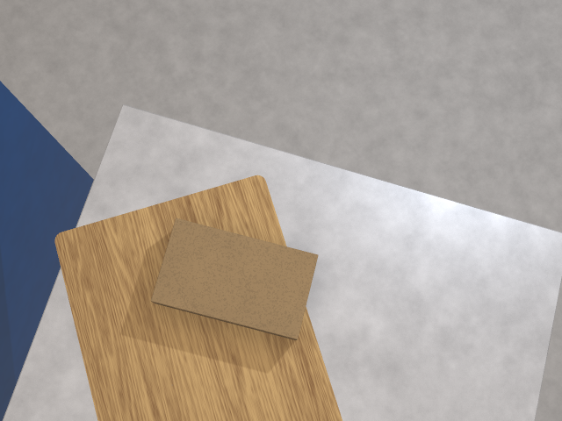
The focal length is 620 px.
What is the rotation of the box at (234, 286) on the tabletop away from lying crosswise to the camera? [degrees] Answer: 14 degrees.
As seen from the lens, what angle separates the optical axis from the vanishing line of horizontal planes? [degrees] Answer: 77 degrees.
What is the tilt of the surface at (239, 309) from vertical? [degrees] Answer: 90 degrees.
